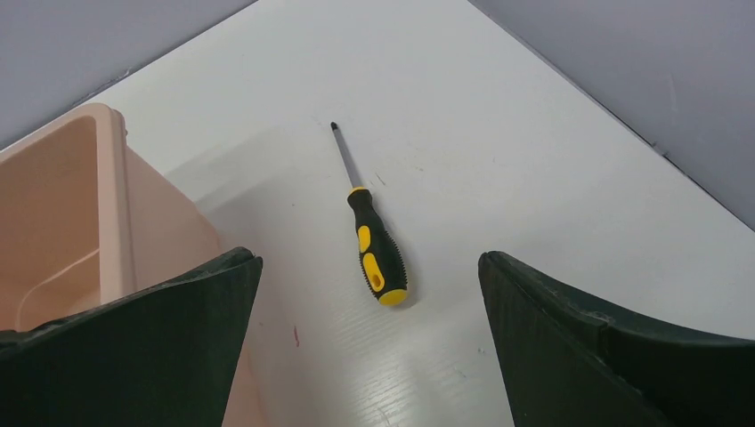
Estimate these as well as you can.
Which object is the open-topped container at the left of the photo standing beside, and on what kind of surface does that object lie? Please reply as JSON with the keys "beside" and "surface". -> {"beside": "screwdriver", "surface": "white tabletop"}
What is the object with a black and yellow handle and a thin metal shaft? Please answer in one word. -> Screwdriver
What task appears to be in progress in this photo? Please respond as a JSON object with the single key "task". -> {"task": "picking up the tool from the table, possibly to place it in the bin"}
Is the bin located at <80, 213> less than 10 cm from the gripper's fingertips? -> no
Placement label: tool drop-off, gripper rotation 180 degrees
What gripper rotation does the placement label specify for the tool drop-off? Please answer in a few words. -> 180 degrees
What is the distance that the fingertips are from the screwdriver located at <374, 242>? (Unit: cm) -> 12.4 cm
